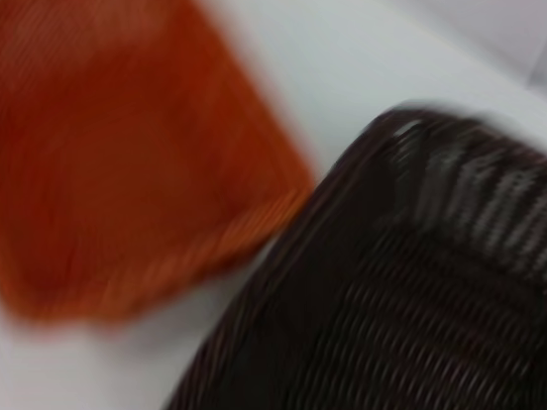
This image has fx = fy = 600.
What distance is the orange basket located at x=118, y=142 from the camera at? A rough figure will do. around 50 cm
What's the camera depth reading for the brown basket located at x=416, y=299? A rough figure will do. around 41 cm
Range to the surface at x=68, y=152? A rough figure will do. around 49 cm
